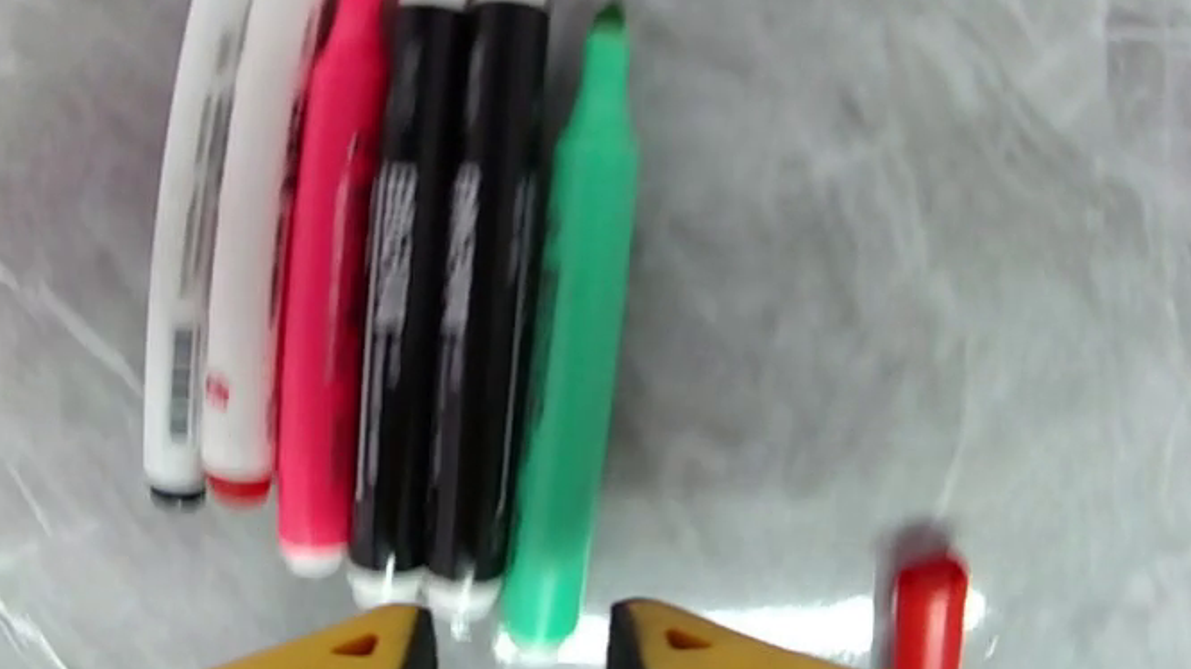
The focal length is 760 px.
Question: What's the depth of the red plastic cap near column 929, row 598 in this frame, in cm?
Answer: 11.9 cm.

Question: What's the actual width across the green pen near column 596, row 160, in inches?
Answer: 0.6 in.

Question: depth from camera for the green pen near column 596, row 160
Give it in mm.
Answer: 124 mm.

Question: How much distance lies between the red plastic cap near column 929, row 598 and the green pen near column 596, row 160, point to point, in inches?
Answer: 4.2 in.

